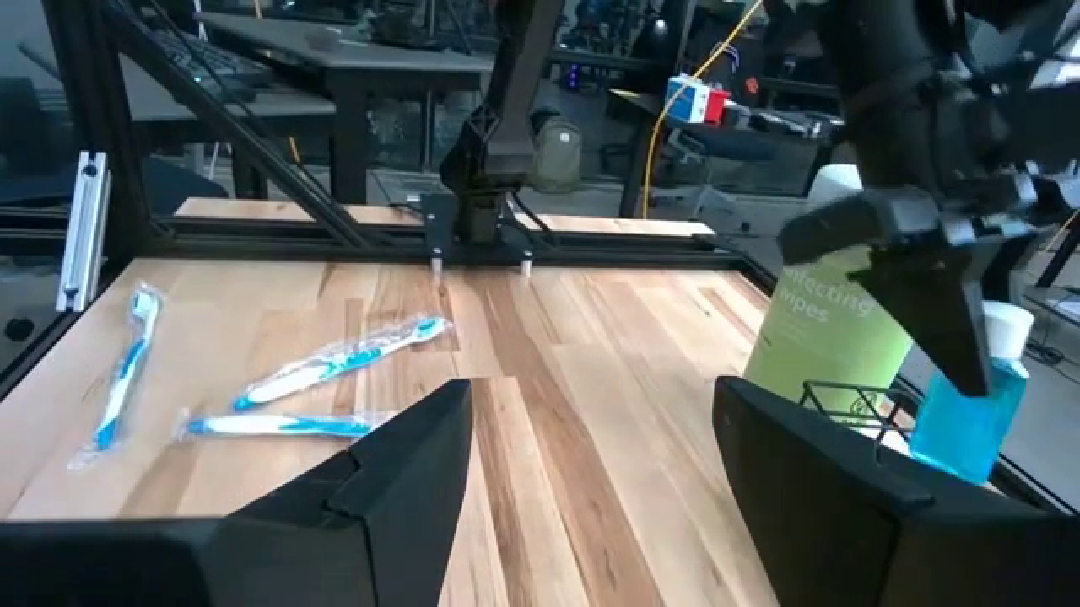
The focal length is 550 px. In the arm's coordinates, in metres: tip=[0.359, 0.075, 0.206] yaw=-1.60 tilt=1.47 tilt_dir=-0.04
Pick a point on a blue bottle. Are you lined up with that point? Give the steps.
Blue bottle: pixel (962, 424)
Where the gripper would land if lowered straight down: below the image
Error right in the image ≈ 0.202 m
Error up in the image ≈ 0.124 m
Image right, in the arm's axes = (cos(yaw), sin(yaw)) = (cos(-1.60), sin(-1.60)) = (-0.029, -1.000)
Image up, in the arm's axes = (-sin(yaw), cos(yaw)) = (1.000, -0.029)
Move = error right × image right + error up × image up = 0.202 × (-0.029, -1.000) + 0.124 × (1.000, -0.029) = (0.118, -0.206) m
New position = tip + move = (0.359, 0.075) + (0.118, -0.206) = (0.477, -0.131) m
Distance to move = √(0.118² + (-0.206)²) = 0.237 m
Lined up (within 0.02 m)? 0.237 ≥ 0.02, so no
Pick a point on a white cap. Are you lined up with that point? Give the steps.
White cap: pixel (1009, 321)
Where the gripper would land if lowered straight down: below the image
Error right in the image ≈ 0.213 m
Error up in the image ≈ 0.138 m
Image right, in the arm's axes = (cos(yaw), sin(yaw)) = (cos(-1.60), sin(-1.60)) = (-0.029, -1.000)
Image up, in the arm's axes = (-sin(yaw), cos(yaw)) = (1.000, -0.029)
Move = error right × image right + error up × image up = 0.213 × (-0.029, -1.000) + 0.138 × (1.000, -0.029) = (0.132, -0.217) m
New position = tip + move = (0.359, 0.075) + (0.132, -0.217) = (0.491, -0.142) m
Distance to move = √(0.132² + (-0.217)²) = 0.254 m
Lined up (within 0.02 m)? 0.254 ≥ 0.02, so no
